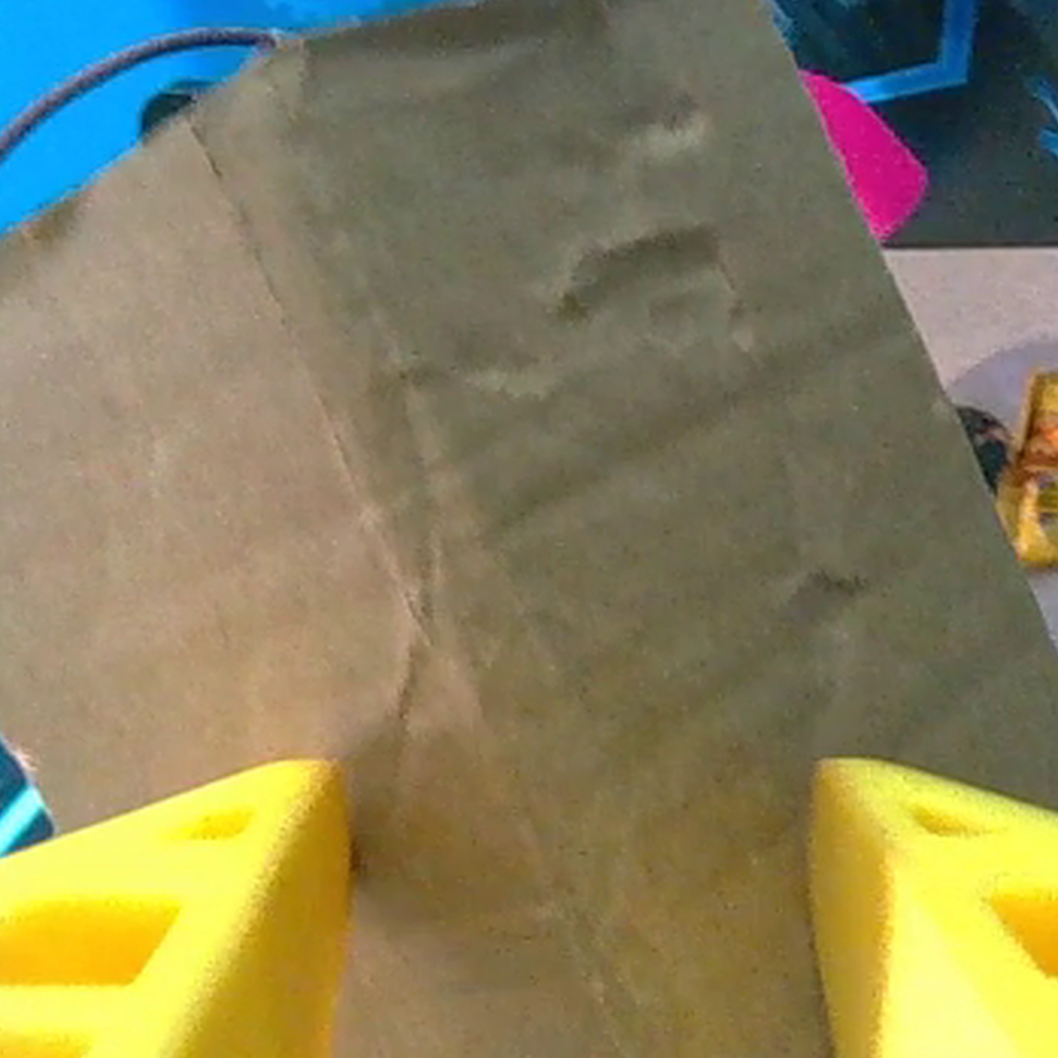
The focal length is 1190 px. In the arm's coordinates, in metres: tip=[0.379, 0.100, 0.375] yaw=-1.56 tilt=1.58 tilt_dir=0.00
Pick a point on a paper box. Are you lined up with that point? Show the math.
Paper box: at (556, 489)
Going straight down, the gripper lands at: (576, 819)
Offset right in the picture ~ 0.015 m
Offset up in the picture ~ 0.010 m
Picture right, in the arm's axes = (cos(yaw), sin(yaw)) = (cos(-1.56), sin(-1.56)) = (0.011, -1.000)
Picture up, in the arm's axes = (-sin(yaw), cos(yaw)) = (1.000, 0.011)
Move = offset right * picture right + offset up * picture up = 0.015 * (0.011, -1.000) + 0.010 * (1.000, 0.011) = (0.010, -0.015) m
Target = tip + move = (0.379, 0.100) + (0.010, -0.015) = (0.389, 0.085) m
Length of the move = sqrt(0.010**2 + (-0.015)**2) = 0.018 m
Lined up (within 0.02 m)? 0.018 < 0.02, so yes
